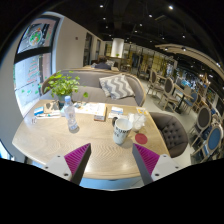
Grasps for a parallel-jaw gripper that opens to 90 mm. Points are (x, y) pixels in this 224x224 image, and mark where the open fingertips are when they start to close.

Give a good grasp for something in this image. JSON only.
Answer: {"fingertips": [[62, 105], [74, 100]]}

